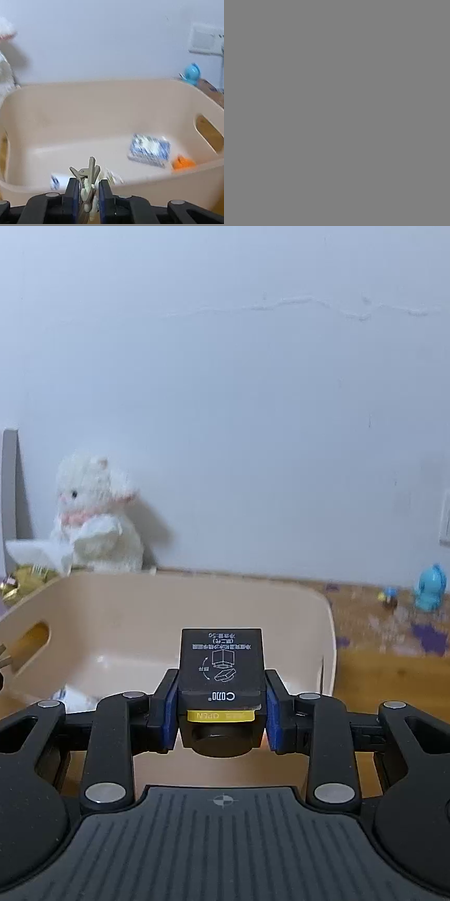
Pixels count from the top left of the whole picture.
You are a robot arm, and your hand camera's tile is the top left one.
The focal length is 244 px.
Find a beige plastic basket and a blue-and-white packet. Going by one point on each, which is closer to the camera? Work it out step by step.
Beige plastic basket: at (157, 187), depth ≈ 20.6 cm
Blue-and-white packet: at (149, 150), depth ≈ 37.4 cm
Comparison: 20.6 < 37.4
Answer: beige plastic basket
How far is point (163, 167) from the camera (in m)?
0.372
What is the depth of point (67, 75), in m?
0.635
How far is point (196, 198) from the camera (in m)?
0.243
